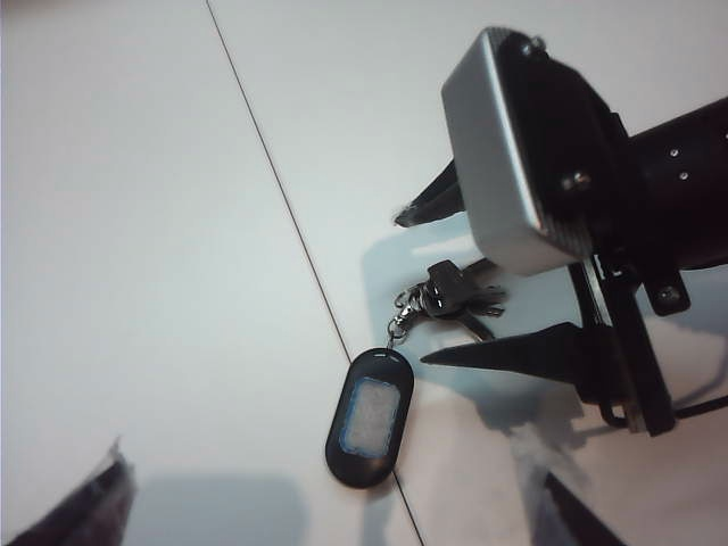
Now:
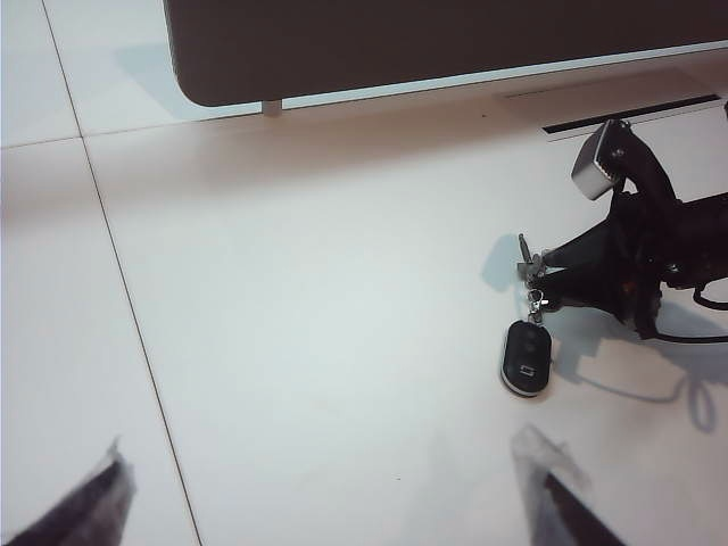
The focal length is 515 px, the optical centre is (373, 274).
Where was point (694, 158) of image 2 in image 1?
out of view
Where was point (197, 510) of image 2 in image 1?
[305, 236]
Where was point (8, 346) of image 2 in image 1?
[119, 93]
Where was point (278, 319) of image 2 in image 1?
[377, 69]
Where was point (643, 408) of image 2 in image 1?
out of view
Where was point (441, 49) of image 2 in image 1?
out of view
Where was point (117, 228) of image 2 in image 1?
out of view
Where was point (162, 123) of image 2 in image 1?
out of view
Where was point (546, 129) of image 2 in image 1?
out of view
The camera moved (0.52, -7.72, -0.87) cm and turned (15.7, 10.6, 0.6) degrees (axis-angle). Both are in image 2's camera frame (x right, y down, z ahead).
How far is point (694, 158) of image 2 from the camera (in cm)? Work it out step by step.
In image 1: out of view, so can't triangulate
Estimated depth ≈ 66.9 cm
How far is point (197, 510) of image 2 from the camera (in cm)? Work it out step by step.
In image 1: (305, 236)
Lens distortion: small
With the camera's turn undone = (305, 236) rotated by (-15.7, -10.6, -0.6) degrees = (202, 382)
Parallax in y = 382 - 510 = -128 px
Pixels from centre = 382 - 274 = 108 px
Depth = (focal length · move down - pixels from centre · move ahead) / parallax = (515 · (-7.72) - 108 · (-0.87)) / (-128) = (-3975.8 - (-93.96)) / (-128) = -3881.84 / (-128) = 30.3 cm
